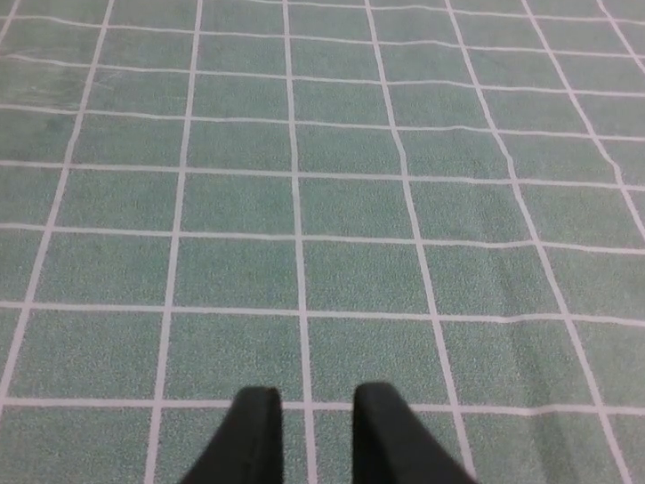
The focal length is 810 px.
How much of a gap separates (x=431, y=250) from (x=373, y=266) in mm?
27

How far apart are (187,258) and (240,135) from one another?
84mm

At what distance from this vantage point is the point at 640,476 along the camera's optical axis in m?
0.26

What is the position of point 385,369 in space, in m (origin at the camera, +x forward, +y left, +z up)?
(0.275, -0.021, -0.043)

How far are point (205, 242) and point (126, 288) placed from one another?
3.8 cm

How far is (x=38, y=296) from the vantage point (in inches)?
11.12

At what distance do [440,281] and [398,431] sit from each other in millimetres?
214

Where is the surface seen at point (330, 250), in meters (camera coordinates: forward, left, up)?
(0.316, -0.003, -0.003)

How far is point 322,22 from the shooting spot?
0.45 meters

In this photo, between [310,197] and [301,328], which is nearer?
[301,328]

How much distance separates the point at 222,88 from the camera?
393mm

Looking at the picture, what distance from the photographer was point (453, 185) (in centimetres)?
35.4

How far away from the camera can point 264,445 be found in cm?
9.6

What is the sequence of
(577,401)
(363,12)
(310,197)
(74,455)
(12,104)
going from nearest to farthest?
(74,455), (577,401), (310,197), (12,104), (363,12)

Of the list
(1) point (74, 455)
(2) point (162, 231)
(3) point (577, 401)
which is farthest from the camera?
(2) point (162, 231)

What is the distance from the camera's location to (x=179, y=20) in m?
0.44

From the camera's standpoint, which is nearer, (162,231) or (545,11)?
(162,231)

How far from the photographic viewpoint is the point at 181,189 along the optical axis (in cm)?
33.4

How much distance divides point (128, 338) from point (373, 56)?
0.738 feet

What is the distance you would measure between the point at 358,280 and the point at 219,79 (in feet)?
0.49

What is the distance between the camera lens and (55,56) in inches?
15.70

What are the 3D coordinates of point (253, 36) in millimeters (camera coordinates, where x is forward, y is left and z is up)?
(432, 37, 110)

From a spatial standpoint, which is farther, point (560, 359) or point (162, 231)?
point (162, 231)
